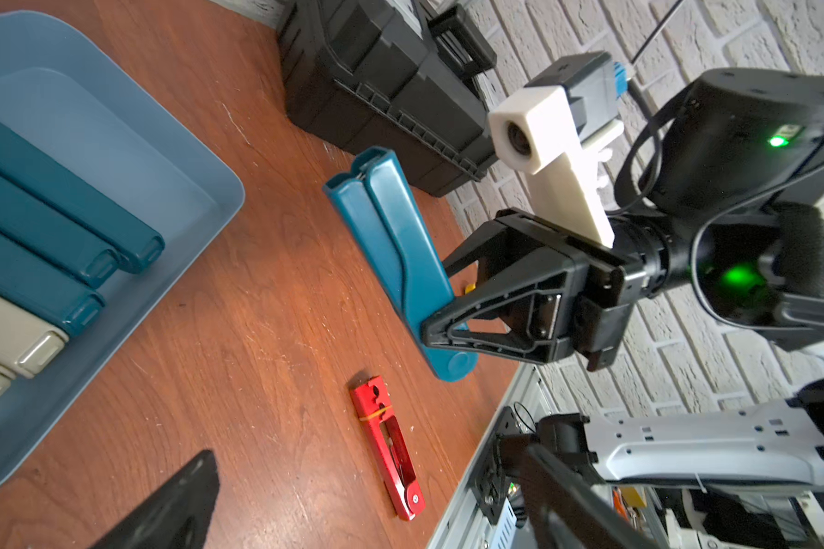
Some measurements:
Query: Is the light blue storage box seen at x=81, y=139 positioned to the left or right of the gripper in this frame?
1. left
2. right
Result: 1.
Query: Is the red slotted pliers positioned to the left or right of the gripper in this frame?
1. right
2. left
Result: 1.
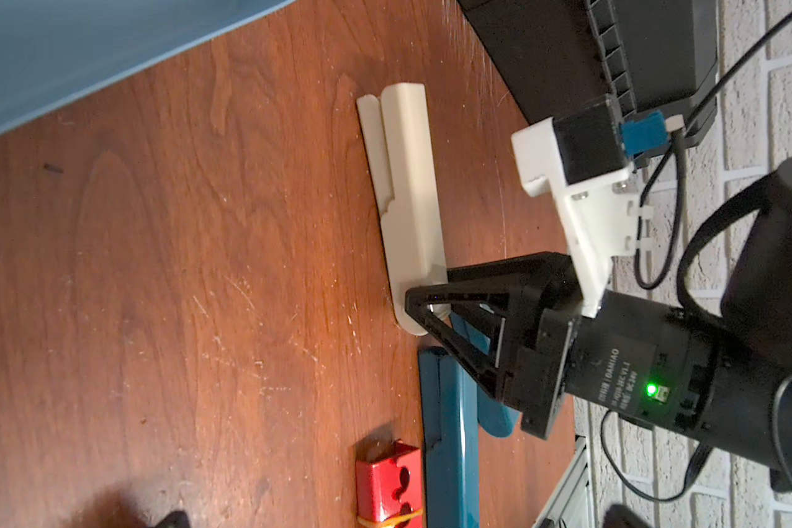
Query: Is the black cylindrical motor housing seen at x=629, y=370 positioned to the left or right of the gripper in this frame?
1. right
2. left
Result: 1.
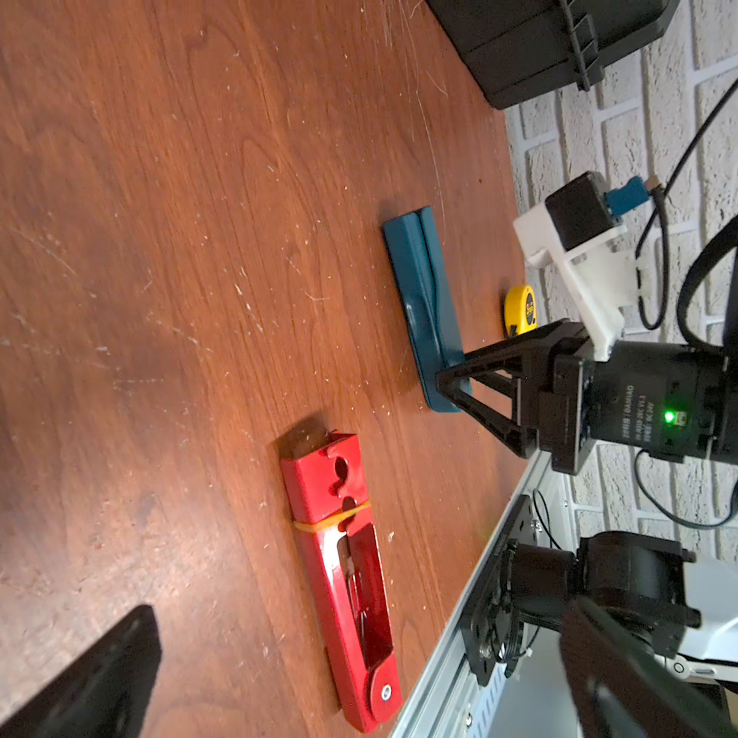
Query: Is the yellow tape measure seen at x=519, y=309 positioned to the left or right of the gripper in this frame?
1. right
2. left
Result: 1.
